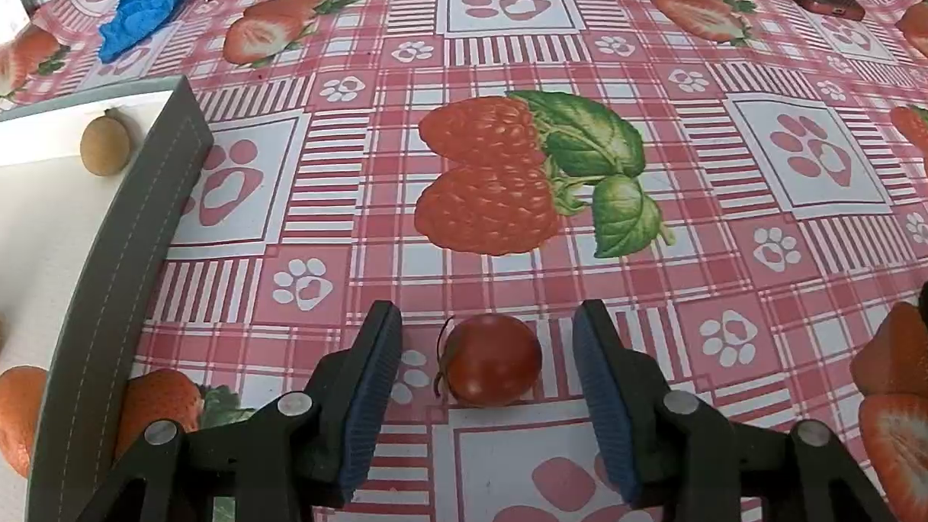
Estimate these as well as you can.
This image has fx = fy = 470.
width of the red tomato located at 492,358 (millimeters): 25
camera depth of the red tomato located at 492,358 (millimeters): 104
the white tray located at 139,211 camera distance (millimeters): 123
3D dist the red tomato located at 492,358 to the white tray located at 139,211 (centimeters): 12.1
